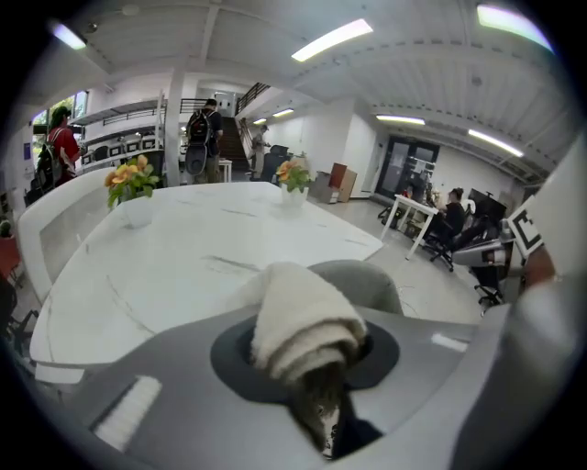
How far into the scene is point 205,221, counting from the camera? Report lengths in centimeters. 29 centimeters.
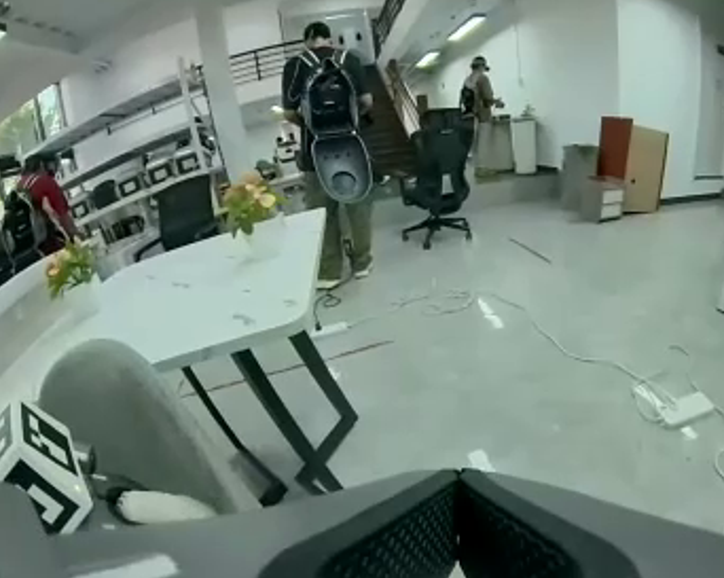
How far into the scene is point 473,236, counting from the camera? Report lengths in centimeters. 273 centimeters.
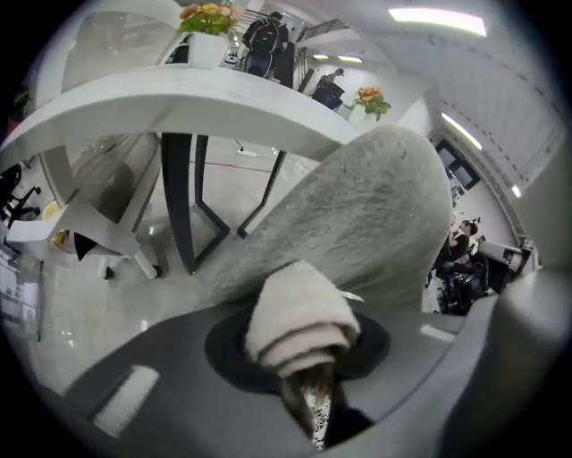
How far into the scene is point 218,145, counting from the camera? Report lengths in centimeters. 118 centimeters.
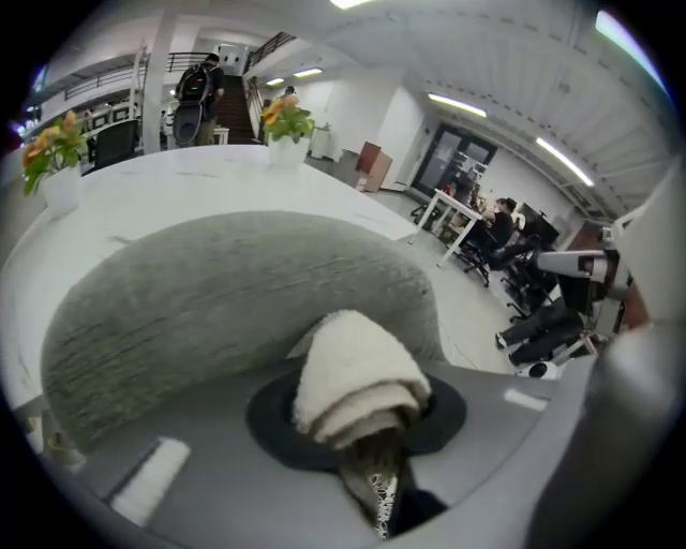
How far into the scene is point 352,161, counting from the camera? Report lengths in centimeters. 290 centimeters.
